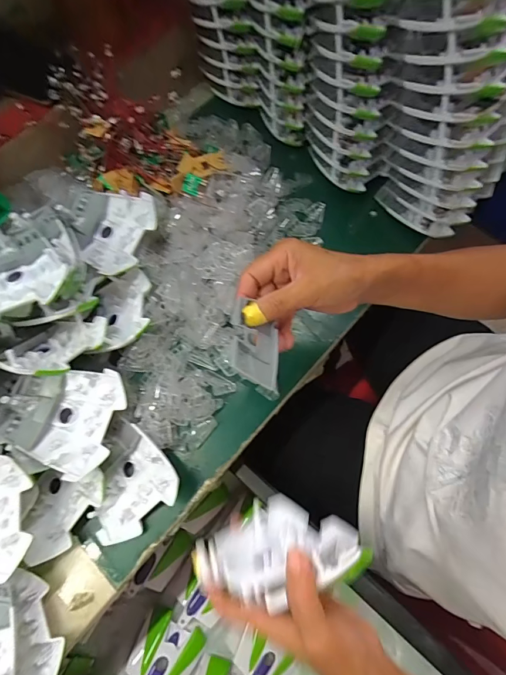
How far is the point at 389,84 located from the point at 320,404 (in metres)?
0.413

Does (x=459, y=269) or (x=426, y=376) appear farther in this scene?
(x=426, y=376)

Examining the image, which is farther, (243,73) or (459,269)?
(243,73)

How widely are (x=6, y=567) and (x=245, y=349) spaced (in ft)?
0.915

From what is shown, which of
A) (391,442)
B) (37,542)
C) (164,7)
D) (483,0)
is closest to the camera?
(483,0)

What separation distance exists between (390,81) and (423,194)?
125 millimetres

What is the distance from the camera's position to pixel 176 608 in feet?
1.790

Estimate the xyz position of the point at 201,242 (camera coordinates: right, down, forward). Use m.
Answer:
(-0.062, -0.116, 0.446)

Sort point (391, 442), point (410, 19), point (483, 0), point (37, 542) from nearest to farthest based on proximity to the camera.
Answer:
point (483, 0), point (410, 19), point (37, 542), point (391, 442)

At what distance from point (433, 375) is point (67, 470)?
436mm

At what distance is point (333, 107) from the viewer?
0.430 m

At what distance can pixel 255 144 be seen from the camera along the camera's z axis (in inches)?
21.39

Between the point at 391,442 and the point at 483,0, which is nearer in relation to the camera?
the point at 483,0

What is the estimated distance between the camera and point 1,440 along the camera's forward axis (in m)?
0.350

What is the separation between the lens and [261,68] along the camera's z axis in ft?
1.635

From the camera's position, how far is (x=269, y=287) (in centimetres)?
33.1

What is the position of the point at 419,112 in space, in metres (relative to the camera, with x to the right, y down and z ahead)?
(0.163, -0.220, 0.360)

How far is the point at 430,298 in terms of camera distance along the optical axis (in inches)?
14.51

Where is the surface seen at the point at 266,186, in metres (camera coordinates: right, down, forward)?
(0.018, -0.206, 0.503)

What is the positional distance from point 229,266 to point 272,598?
1.037 ft

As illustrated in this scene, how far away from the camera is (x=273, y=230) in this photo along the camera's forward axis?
19.12 inches

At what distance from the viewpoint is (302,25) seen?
0.425 metres

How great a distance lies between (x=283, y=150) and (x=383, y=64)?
183mm
